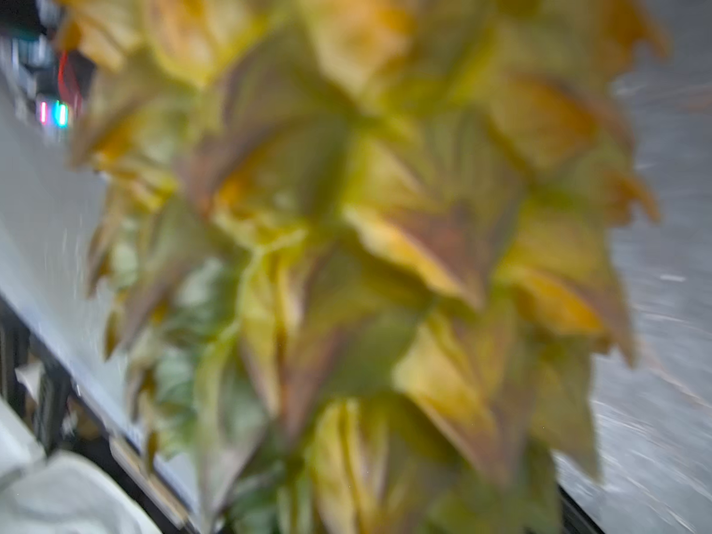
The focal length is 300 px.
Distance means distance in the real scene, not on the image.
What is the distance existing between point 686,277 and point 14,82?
539 mm

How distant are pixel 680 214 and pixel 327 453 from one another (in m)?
0.185

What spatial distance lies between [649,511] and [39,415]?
2.843ft

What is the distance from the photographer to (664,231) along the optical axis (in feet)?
0.459

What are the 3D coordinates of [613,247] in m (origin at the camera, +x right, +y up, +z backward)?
(0.135, 0.009, -0.150)

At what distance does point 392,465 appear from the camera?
66 millimetres

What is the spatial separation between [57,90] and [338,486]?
37.2 centimetres

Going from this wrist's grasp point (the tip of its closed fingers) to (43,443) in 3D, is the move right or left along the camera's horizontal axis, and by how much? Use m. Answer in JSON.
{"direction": "left", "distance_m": 0.632}

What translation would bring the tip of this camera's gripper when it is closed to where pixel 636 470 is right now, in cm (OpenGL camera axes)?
(17.3, -7.0, -8.7)

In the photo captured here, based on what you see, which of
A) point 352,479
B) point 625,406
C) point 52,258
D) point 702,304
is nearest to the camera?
point 352,479

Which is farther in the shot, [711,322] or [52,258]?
[52,258]

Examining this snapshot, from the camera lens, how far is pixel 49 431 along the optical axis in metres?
0.605

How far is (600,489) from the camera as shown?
0.645 ft

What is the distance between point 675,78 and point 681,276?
8.6 cm

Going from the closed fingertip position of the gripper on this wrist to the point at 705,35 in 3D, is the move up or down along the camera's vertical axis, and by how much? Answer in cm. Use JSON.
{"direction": "up", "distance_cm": 13.8}

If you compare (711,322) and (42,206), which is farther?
(42,206)

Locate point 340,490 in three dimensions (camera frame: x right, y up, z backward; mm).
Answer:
(-3, -45, -65)

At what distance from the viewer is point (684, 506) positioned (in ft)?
0.582

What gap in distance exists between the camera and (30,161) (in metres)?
0.340

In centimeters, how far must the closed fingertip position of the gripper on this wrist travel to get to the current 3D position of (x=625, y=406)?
17.8

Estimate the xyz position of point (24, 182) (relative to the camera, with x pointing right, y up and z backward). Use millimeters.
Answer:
(-383, 92, -360)

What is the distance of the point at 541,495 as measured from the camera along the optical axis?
105mm

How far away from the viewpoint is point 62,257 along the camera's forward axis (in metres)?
0.382

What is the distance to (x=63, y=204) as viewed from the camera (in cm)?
34.2

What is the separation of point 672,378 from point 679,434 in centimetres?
3.7

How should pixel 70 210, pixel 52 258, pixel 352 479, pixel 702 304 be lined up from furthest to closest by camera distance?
pixel 52 258 > pixel 70 210 > pixel 702 304 > pixel 352 479

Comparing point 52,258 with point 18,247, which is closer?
point 52,258
